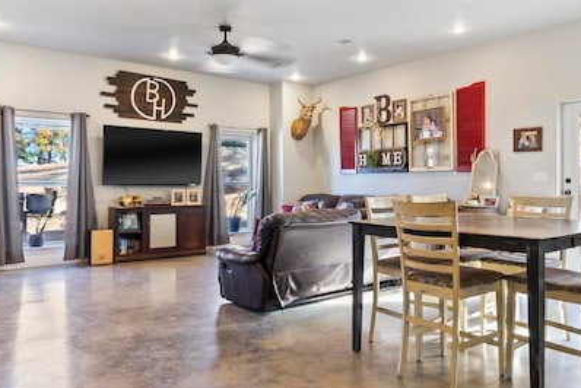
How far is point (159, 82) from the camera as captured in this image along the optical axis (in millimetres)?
7824

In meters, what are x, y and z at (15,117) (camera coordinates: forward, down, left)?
(6.79, -0.99, 3.55)

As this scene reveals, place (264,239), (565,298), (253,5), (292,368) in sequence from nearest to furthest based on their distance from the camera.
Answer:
1. (565,298)
2. (292,368)
3. (264,239)
4. (253,5)

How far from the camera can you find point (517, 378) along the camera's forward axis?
272 centimetres

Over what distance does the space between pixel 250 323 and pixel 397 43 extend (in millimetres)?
4087

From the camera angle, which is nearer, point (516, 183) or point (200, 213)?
point (516, 183)

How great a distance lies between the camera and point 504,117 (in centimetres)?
592

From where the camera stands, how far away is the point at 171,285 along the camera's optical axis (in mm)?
5510

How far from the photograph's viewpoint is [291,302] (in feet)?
14.4

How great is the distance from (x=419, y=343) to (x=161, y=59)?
19.0 ft

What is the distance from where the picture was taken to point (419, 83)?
22.9 feet

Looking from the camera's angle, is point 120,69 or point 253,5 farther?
point 120,69

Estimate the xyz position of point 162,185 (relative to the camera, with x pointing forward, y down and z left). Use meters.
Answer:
(7.77, -0.12, 1.93)

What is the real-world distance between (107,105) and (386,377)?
19.9 ft

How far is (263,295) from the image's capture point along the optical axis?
13.9 feet

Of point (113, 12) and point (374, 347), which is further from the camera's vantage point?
point (113, 12)

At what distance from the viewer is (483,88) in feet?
20.1

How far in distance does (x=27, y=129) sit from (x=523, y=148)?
6439mm

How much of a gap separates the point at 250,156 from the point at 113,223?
274 cm

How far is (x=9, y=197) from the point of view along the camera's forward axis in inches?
256

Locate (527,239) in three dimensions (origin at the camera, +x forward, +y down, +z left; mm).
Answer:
(2270, 218, -1125)

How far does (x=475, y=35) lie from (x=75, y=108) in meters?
5.41

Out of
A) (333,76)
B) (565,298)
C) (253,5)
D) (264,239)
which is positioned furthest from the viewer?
(333,76)
